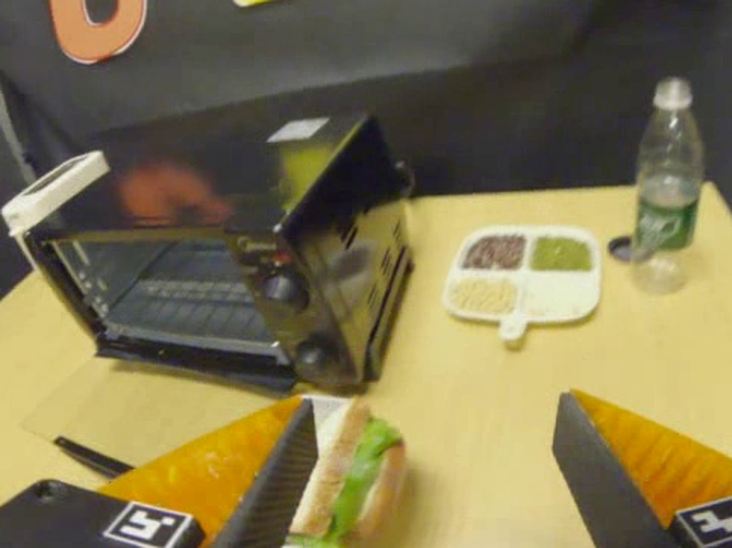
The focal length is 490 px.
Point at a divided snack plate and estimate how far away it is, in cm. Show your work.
Position in the image: (523, 277)
Edge pixels: (446, 283), (600, 283)
Apparent size = 600 − 446 = 154 px
Real size ≈ 15.9 cm
Depth = focal length × real size / apparent size = 490 × 15.9 / 154 = 50.6 cm
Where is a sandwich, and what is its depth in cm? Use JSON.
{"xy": [352, 483], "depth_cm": 21.8}
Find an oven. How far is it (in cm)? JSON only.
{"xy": [243, 264], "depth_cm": 32.4}
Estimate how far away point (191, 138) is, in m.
0.80
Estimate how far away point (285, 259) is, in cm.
31.4
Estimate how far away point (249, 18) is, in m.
0.68
